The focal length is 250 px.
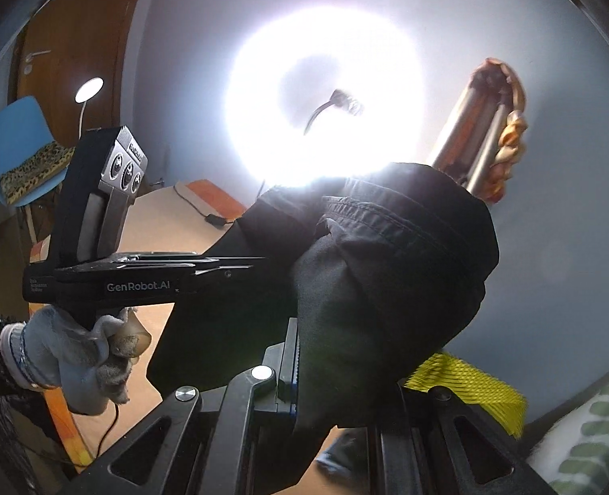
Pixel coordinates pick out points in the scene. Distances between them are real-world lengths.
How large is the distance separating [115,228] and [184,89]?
936 millimetres

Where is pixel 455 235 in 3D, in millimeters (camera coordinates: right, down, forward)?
(55, -5, 79)

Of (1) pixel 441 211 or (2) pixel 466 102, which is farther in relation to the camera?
(2) pixel 466 102

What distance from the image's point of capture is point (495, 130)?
0.185 m

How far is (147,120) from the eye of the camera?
1.018m

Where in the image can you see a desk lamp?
(88, 90)

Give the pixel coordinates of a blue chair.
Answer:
(21,150)

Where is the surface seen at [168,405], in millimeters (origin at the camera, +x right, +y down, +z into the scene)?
(-43, 49, 57)

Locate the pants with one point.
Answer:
(386,271)

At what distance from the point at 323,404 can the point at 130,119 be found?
5.660 ft

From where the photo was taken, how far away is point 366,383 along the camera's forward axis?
7.4 centimetres

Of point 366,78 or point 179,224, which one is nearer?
point 366,78

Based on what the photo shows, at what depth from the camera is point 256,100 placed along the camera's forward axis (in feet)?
1.878

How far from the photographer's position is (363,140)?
1.294 feet

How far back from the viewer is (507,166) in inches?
7.75

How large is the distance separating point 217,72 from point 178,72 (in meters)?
0.326

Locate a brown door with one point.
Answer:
(73, 46)

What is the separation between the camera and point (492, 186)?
0.216 meters

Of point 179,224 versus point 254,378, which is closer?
point 254,378

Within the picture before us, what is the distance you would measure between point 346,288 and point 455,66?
0.373 meters

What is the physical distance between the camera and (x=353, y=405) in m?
0.070
